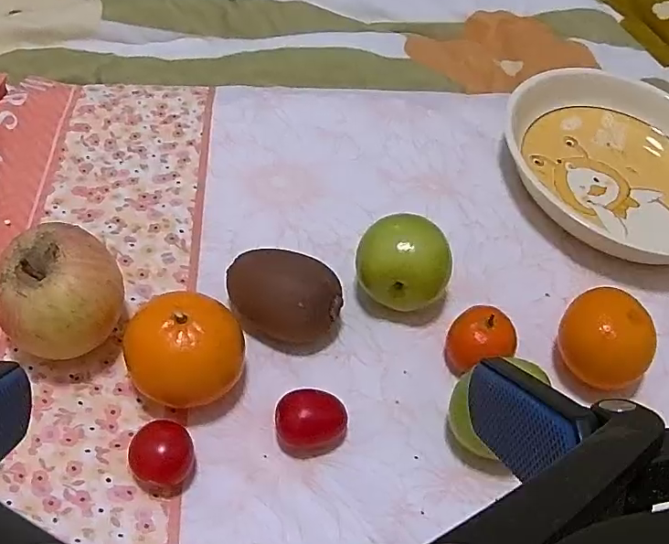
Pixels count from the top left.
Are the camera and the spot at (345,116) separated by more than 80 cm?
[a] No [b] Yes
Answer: a
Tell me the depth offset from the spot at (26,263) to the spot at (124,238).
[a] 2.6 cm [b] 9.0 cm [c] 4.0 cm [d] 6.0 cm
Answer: b
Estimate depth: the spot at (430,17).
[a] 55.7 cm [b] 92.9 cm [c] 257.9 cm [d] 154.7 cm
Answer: b
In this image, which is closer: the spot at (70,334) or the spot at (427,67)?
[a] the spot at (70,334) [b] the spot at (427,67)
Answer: a
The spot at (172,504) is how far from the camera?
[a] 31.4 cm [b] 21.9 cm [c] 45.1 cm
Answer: a
